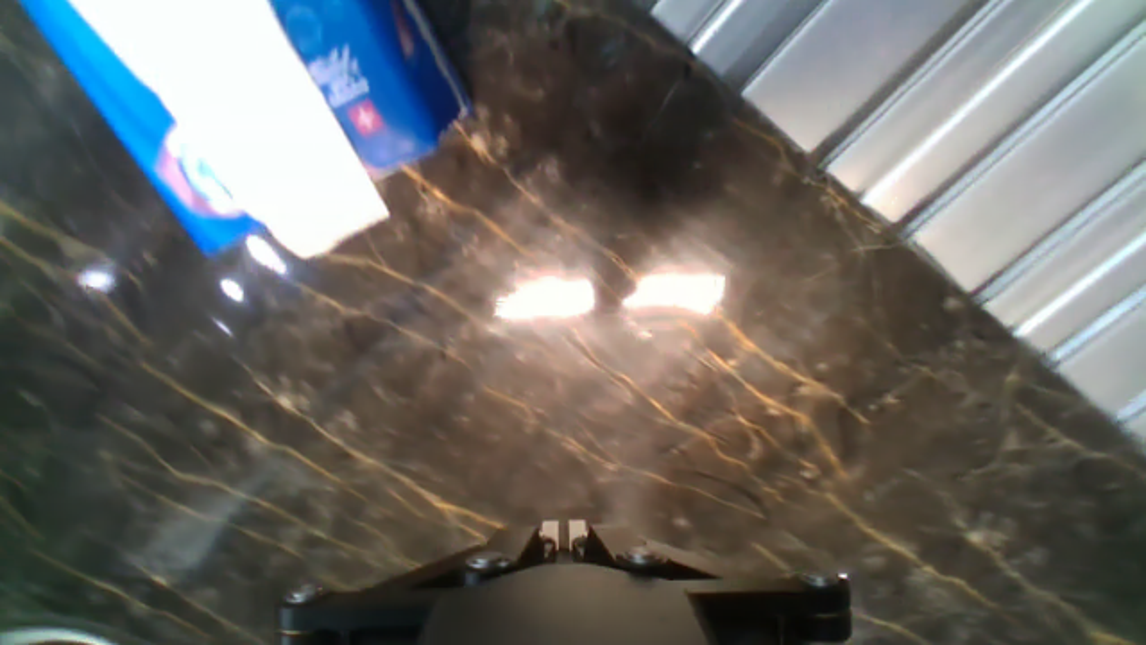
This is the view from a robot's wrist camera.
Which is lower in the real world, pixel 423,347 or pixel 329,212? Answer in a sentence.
Of pixel 423,347 and pixel 329,212, pixel 423,347 is lower.
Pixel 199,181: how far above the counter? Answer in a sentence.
Measured up from the counter, pixel 199,181 is at 1.7 inches.
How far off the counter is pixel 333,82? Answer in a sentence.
Relative to the counter, the height of pixel 333,82 is 1.9 inches.
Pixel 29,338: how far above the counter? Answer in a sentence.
Relative to the counter, the height of pixel 29,338 is 0.0 inches.
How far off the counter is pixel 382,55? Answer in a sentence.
Measured up from the counter, pixel 382,55 is at 1.7 inches.
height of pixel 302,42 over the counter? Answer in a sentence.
Measured up from the counter, pixel 302,42 is at 2.0 inches.
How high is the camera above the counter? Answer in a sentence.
The camera is 10.7 inches above the counter.
